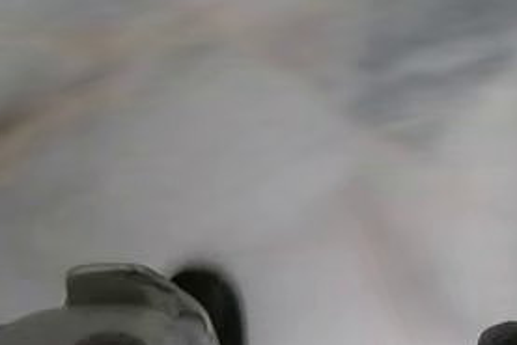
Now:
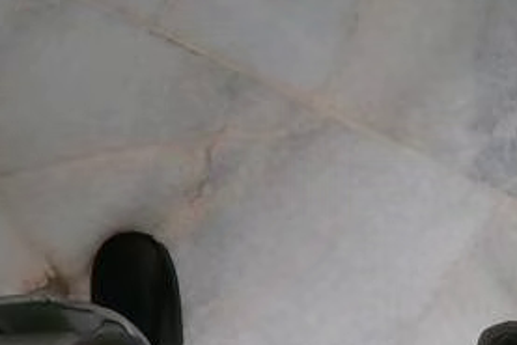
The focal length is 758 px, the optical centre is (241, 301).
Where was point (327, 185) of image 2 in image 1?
[210, 100]
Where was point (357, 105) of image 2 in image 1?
[251, 26]
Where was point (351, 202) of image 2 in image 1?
[232, 120]
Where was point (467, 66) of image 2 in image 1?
[365, 5]
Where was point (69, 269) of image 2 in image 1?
out of view
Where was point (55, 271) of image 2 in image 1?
out of view
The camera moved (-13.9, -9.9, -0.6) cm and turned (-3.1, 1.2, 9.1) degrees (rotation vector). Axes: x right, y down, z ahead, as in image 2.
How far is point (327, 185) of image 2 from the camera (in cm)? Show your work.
Same point in image 1: (210, 100)
Lens distortion: small
Without the rotation = (210, 100) rotated by (3.1, -1.2, -9.1) degrees = (158, 64)
Shift in x = 158 − 327 = -169 px
Pixels from centre = 158 − 241 = -83 px
Depth = (focal length × move right − pixels from centre × move ahead) ÷ shift = (758 × (-13.9) − (-83) × (-0.6)) ÷ (-169) = (-10536.2 − 49.8) ÷ (-169) = -10586 ÷ (-169) = 62.6 cm
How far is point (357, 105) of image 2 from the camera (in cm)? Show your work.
Same point in image 1: (251, 26)
Lens distortion: small
Without the rotation = (251, 26) rotated by (3.1, -1.2, -9.1) degrees = (187, -18)
Shift in x = 187 − 357 = -170 px
Pixels from centre = 187 − 241 = -54 px
Depth = (focal length × move right − pixels from centre × move ahead) ÷ shift = (758 × (-13.9) − (-54) × (-0.6)) ÷ (-170) = (-10536.2 − 32.4) ÷ (-170) = -10568.6 ÷ (-170) = 62.2 cm
